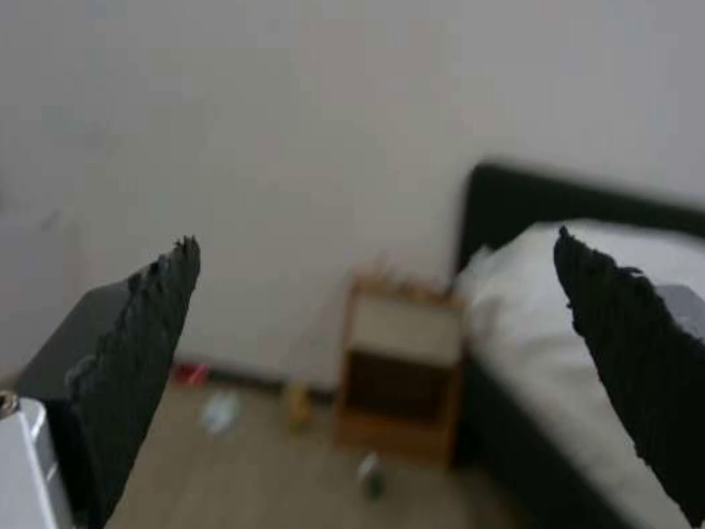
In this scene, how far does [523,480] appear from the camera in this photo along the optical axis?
111.7 centimetres

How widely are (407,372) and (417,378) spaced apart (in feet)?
0.118

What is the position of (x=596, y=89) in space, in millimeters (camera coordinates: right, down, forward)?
(911, -490, 1635)

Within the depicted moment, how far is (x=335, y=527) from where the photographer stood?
1092mm

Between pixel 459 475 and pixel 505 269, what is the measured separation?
0.521 meters

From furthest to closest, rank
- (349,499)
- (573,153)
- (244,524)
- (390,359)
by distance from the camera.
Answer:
(573,153) → (390,359) → (349,499) → (244,524)

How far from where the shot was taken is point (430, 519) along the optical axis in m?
1.196

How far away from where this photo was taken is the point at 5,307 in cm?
128.3

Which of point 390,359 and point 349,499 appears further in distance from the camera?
point 390,359

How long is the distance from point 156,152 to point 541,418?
4.751 feet

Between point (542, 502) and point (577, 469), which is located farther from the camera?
point (542, 502)

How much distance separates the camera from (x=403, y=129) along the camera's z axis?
1641 millimetres

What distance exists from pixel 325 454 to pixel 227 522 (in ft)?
1.370

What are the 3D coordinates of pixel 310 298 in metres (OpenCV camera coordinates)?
(-0.159, 0.096, 1.687)

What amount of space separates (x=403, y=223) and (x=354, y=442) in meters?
0.630

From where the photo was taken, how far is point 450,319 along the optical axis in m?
1.396

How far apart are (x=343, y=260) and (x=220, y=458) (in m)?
0.696

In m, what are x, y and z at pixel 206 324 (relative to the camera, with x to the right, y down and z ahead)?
(-0.559, 0.171, 1.673)

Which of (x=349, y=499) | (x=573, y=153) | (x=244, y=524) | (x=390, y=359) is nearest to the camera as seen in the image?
(x=244, y=524)

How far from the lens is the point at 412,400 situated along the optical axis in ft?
4.841

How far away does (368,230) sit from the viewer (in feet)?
5.497

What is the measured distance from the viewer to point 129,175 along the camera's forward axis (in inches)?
64.14

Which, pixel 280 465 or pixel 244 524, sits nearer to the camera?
pixel 244 524
